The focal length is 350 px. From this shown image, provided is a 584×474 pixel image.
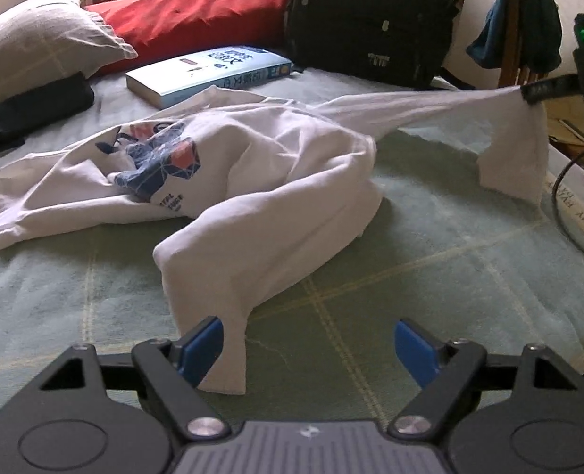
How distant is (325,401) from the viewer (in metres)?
0.183

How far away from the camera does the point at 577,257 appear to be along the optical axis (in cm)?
29.7

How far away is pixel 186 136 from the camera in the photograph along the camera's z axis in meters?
0.272

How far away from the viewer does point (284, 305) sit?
0.755 ft

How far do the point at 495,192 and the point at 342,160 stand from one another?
23.4 cm

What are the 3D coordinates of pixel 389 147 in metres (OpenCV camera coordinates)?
(0.116, -0.108, 0.401)

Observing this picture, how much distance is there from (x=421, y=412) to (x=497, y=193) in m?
0.374

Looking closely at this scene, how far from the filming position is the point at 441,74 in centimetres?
73.5

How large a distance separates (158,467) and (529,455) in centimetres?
6.4

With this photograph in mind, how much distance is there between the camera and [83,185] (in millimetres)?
282

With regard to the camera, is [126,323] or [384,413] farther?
[126,323]

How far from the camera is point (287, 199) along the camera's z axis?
8.36 inches

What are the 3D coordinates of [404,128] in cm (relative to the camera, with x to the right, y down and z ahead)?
(15.0, -14.7, 44.1)

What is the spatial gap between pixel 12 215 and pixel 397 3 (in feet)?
2.331

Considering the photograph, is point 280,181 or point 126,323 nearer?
point 126,323

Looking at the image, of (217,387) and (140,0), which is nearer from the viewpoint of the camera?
(217,387)

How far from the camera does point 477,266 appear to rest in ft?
0.888

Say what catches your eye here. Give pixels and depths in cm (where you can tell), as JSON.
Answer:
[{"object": "black pouch", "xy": [35, 111], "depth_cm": 43.4}, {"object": "grey pillow", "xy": [30, 50]}, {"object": "black backpack", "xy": [370, 3], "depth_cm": 56.8}, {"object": "white T-shirt", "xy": [238, 177], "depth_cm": 24.3}, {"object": "green checked bed cover", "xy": [408, 272], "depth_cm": 25.8}, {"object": "blue book", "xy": [210, 74], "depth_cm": 53.1}]
